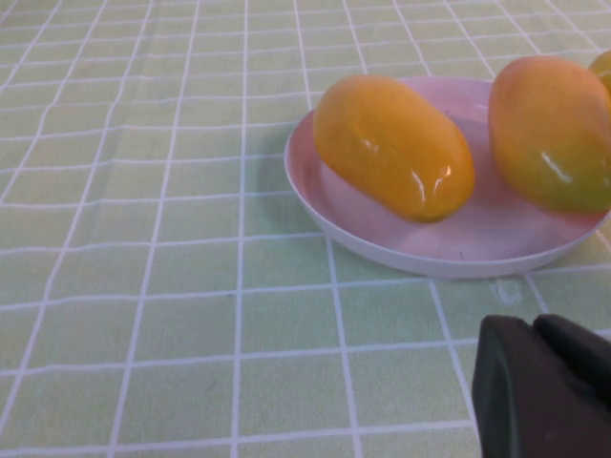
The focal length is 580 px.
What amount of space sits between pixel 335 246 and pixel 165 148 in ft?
0.493

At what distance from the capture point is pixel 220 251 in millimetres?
316

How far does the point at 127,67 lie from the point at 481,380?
0.454 meters

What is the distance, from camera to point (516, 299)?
11.18 inches

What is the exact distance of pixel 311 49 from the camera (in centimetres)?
50.1

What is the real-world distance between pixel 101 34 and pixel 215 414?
1.384 feet

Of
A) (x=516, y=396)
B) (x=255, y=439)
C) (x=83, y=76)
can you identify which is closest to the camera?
(x=516, y=396)

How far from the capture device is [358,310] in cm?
28.1

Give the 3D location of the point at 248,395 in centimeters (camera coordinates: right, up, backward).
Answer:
(-2.3, -6.6, -24.8)

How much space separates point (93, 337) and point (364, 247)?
0.137 metres

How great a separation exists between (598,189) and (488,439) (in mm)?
248

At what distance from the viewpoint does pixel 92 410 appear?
0.245m

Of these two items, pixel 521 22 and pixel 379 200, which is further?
pixel 521 22

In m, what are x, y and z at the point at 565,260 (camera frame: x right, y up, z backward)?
(0.137, -0.009, -0.303)

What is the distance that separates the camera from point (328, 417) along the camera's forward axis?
240mm

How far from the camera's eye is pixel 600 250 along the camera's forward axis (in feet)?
1.008

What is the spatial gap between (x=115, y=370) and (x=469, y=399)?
0.154 metres

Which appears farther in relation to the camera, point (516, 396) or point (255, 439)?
point (255, 439)

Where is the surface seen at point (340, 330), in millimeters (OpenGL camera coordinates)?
(18, -42, -273)

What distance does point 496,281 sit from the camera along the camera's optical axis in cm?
29.3

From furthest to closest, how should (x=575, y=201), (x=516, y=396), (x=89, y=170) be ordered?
(x=89, y=170) → (x=575, y=201) → (x=516, y=396)

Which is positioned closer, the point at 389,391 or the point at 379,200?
the point at 389,391

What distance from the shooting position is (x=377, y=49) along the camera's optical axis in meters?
0.496
